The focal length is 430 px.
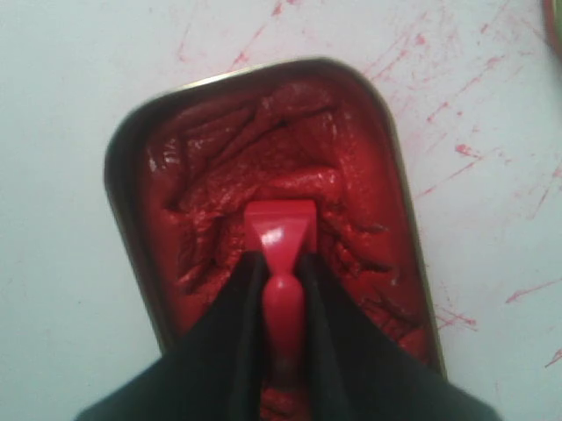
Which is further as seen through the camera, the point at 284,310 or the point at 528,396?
the point at 528,396

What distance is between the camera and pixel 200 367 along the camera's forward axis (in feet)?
0.24

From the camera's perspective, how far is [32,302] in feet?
0.46

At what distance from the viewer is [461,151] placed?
0.14 m

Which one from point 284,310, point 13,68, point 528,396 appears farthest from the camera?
point 528,396

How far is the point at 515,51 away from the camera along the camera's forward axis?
0.13 m

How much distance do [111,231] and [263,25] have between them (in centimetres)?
8.0

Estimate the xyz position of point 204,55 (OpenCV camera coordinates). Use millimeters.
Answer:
(-22, -40, 128)

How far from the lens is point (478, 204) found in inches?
5.38

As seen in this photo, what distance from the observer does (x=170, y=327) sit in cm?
14.5

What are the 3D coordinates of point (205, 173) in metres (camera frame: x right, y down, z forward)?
(-0.024, -0.006, 0.140)

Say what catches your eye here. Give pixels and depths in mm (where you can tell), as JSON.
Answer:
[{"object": "red oblong tin", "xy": [203, 175], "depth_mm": 140}, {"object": "red stamp", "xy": [279, 230]}]

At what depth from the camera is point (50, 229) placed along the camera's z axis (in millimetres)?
137

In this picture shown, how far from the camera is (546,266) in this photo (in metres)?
0.14

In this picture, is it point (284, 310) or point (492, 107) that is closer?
point (284, 310)

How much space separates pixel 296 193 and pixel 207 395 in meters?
0.08

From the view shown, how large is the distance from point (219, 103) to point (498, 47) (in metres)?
0.09

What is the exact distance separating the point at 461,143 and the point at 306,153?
0.157 ft
